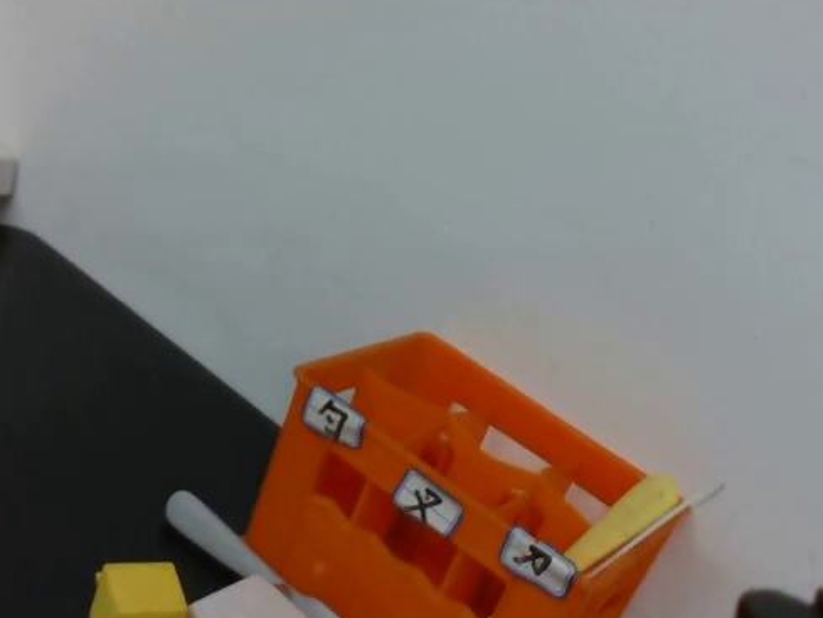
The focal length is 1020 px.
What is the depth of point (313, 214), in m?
0.688
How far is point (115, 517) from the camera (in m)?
0.583
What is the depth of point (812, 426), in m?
0.545
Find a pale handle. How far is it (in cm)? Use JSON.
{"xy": [192, 519], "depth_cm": 59.2}
